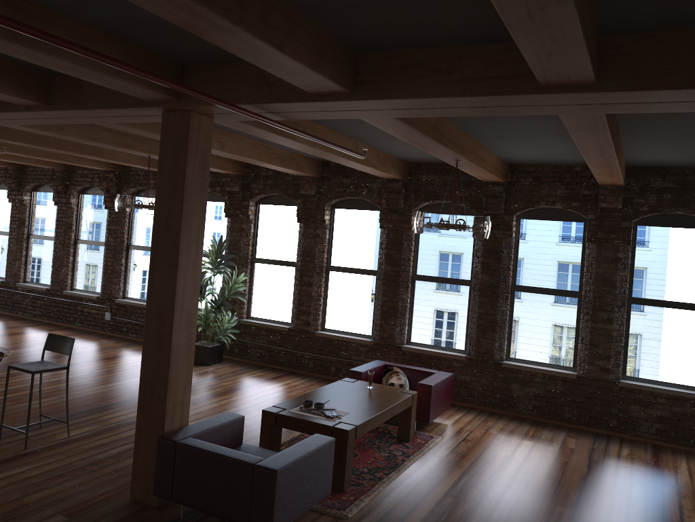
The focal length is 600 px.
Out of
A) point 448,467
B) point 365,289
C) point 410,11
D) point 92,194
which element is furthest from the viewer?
point 92,194

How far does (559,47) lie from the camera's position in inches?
107

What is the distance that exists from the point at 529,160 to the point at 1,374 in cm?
758

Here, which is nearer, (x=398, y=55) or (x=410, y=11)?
(x=410, y=11)

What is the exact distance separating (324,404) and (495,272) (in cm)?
349

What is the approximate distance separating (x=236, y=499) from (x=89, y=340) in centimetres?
765

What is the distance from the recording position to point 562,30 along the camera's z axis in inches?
99.1

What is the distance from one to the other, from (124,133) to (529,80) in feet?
19.5

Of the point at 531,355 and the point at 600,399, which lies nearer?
the point at 600,399

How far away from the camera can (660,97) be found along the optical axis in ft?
10.6

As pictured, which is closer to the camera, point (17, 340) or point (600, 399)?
point (600, 399)

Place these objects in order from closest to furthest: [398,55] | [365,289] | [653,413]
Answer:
[398,55], [653,413], [365,289]

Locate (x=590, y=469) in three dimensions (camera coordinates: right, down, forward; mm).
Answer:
(2541, 2462, 6279)

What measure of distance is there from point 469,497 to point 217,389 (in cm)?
406

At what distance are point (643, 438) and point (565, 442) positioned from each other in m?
1.12

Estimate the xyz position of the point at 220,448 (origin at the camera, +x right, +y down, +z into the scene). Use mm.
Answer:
(-922, 1561, 4357)

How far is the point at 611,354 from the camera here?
762 cm

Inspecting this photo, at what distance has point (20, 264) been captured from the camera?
12.9 m

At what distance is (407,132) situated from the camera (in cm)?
510

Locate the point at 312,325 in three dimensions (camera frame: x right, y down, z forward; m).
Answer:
(-0.56, 1.47, 9.59)

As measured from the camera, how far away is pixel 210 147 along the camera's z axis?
491cm

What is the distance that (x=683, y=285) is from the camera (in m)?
7.47

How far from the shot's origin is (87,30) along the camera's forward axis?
3.79 meters
